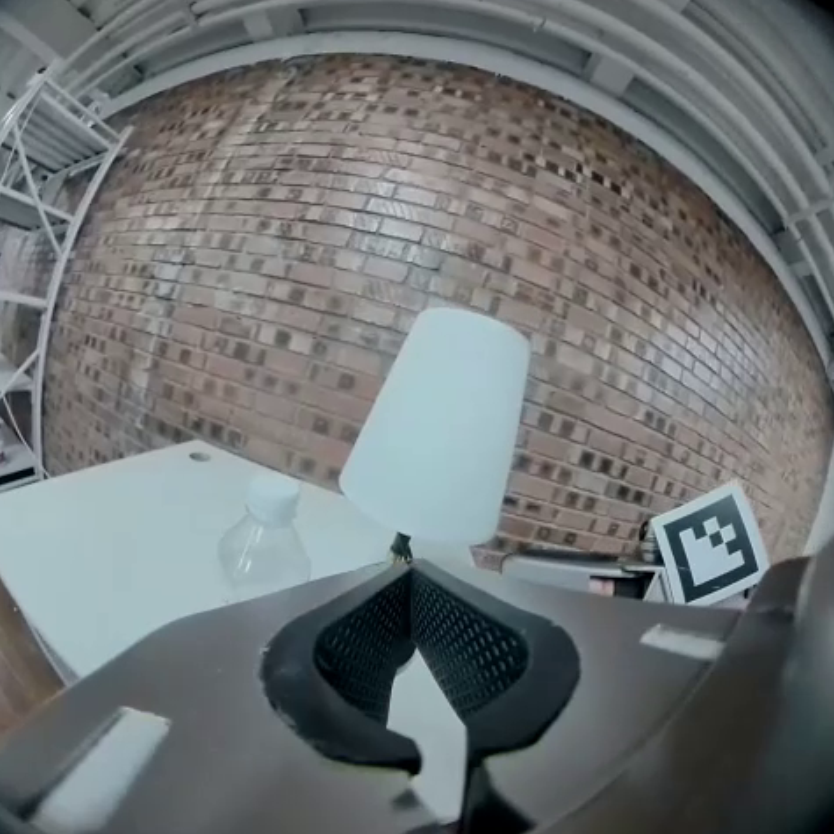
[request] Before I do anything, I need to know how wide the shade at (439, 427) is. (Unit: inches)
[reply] 4.7 inches
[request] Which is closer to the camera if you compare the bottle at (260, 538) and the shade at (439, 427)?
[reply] The bottle
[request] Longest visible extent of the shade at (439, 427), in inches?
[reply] 6.7 inches
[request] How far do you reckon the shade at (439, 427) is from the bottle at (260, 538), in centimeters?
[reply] 14.0 centimeters
